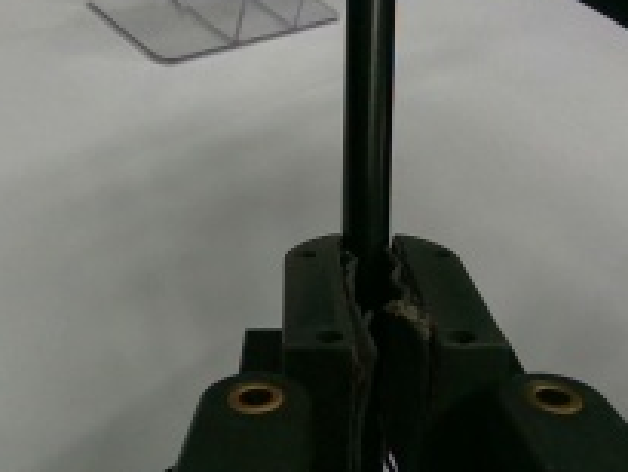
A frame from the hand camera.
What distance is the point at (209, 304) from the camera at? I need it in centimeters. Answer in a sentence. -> I'd estimate 20.2 centimeters.
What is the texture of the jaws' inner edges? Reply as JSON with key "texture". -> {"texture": "rough and ragged"}
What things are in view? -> A dark gripper, a black rod between its jaws, and part of a clear plastic object on a white surface.
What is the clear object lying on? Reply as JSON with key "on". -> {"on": "white surface"}
